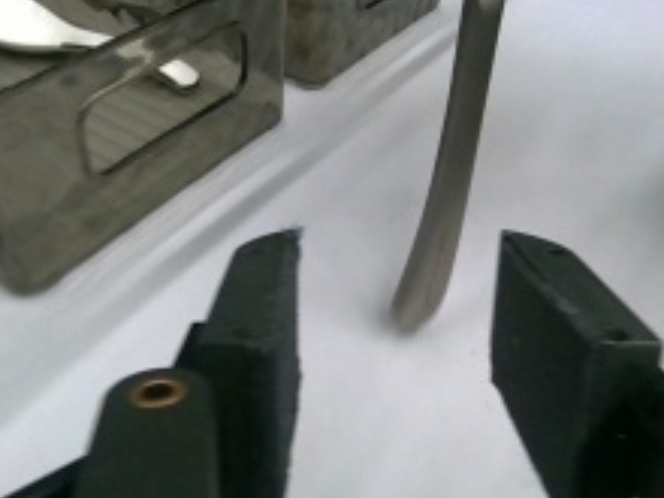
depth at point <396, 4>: 37.2 cm.
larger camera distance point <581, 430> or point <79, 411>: Point <79, 411>.
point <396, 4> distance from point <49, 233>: 24.2 cm.
